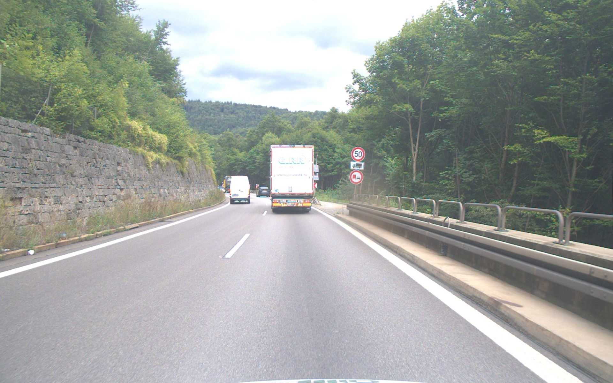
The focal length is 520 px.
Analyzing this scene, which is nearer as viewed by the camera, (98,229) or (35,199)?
(35,199)

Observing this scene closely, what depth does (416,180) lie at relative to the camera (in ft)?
97.2

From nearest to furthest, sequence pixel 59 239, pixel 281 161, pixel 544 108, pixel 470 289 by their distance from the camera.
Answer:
pixel 470 289
pixel 59 239
pixel 544 108
pixel 281 161

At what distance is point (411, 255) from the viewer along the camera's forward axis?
11322mm

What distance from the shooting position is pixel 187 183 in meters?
38.4

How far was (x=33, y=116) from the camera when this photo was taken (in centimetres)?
1642

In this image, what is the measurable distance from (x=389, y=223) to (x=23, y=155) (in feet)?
36.9

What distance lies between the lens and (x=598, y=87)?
17704 millimetres

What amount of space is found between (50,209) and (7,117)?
2.82 meters

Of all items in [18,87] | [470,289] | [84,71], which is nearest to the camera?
[470,289]

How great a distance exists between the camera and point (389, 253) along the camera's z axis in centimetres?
1238

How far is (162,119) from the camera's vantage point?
37.4 meters

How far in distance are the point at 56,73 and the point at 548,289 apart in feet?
53.5

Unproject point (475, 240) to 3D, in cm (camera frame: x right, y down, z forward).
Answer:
(289, 87, 908)

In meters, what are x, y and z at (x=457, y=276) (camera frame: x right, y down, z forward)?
(2.31, 1.33, 8.14)

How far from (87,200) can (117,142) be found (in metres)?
5.60

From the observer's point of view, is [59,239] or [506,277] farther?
[59,239]

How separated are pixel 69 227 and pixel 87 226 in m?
0.85

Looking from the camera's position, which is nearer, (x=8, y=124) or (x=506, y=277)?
(x=506, y=277)

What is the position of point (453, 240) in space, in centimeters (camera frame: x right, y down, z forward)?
(280, 97, 1013)

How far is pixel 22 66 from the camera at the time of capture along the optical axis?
50.7 feet

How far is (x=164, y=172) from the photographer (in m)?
31.5

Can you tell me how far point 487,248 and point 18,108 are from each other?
560 inches
